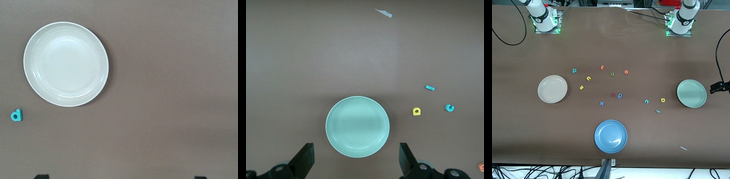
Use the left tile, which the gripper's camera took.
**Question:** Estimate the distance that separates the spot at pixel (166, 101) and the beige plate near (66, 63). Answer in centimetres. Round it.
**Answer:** 26

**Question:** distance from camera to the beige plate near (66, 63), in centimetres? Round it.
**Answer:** 61

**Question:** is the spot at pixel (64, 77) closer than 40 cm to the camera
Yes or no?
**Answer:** No

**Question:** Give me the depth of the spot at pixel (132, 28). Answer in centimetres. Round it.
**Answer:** 58

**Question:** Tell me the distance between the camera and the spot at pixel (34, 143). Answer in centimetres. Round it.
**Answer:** 67

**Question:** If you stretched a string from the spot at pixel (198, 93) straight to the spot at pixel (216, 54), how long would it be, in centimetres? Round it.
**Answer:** 10

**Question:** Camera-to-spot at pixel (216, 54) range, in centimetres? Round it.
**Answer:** 58

